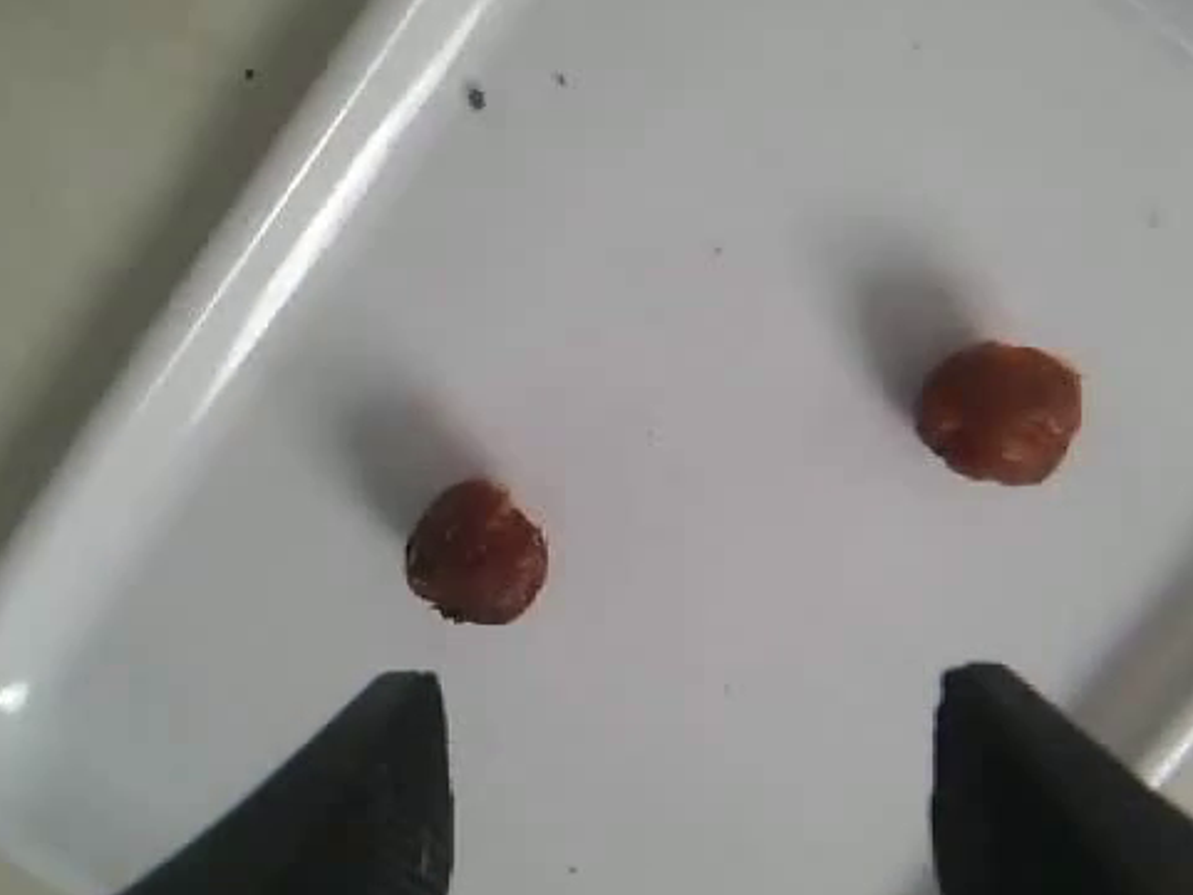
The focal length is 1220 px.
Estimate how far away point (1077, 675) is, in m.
0.23
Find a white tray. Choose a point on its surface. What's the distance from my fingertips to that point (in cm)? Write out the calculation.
Where the fingertips would meet: pixel (697, 762), depth ≈ 12.0 cm
White tray: pixel (874, 117), depth ≈ 21.8 cm
Forward = object depth − fingertip depth = 21.8 − 12.0 = 9.8 cm
Right of the fingertips ≈ 3.3 cm
Down from the fingertips ≈ -8.7 cm
Total distance = √(forward² + right² + down²) = √(9.8² + 3.3² + (-8.7)²) = 13.5 cm
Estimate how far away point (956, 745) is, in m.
0.11
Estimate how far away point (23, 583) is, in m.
0.23
